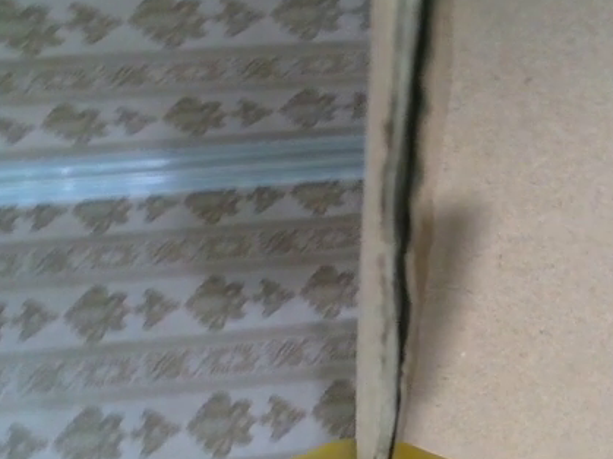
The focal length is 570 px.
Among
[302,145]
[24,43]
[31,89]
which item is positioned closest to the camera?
[24,43]

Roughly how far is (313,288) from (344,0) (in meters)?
0.322

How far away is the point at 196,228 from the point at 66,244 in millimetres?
156

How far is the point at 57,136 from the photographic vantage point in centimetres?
69.7

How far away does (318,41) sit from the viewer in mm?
606

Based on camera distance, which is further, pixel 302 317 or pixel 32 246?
pixel 32 246

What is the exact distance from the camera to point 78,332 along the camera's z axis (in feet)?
2.191

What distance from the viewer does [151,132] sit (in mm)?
709

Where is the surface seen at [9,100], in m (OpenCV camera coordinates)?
(-0.315, -0.137, 0.641)

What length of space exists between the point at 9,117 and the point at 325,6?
0.371 metres

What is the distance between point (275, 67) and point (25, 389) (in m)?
0.443

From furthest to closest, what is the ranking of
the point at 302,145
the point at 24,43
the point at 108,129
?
1. the point at 302,145
2. the point at 108,129
3. the point at 24,43

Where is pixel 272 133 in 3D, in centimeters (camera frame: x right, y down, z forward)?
(-4.1, -12.0, 73.1)

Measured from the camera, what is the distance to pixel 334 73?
2.128ft

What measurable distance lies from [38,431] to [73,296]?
15.4cm

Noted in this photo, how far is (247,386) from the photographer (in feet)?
2.088

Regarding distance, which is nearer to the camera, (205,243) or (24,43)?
(24,43)

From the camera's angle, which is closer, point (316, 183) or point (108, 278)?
point (108, 278)

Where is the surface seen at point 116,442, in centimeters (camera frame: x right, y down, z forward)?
(-20.0, 22.5, 61.1)

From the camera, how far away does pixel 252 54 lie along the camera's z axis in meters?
0.616

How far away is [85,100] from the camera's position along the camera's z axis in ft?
2.138

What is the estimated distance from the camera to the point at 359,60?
63.3 cm

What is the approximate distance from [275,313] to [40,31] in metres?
0.373
